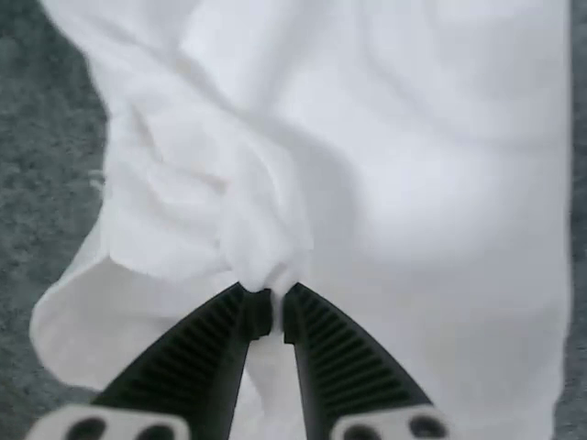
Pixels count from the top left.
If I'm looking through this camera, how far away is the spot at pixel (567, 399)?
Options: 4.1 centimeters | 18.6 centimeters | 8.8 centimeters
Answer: 18.6 centimeters
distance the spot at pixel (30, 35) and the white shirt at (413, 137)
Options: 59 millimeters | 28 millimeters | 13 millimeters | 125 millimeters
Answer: 125 millimeters
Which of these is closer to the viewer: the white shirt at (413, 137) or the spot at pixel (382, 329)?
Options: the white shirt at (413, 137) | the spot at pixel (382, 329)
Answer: the white shirt at (413, 137)
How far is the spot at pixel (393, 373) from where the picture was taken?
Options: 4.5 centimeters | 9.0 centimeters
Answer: 9.0 centimeters
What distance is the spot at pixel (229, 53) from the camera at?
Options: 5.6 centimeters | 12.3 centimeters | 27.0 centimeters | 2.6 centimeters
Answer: 12.3 centimeters
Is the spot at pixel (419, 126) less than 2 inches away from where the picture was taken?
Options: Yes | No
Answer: No
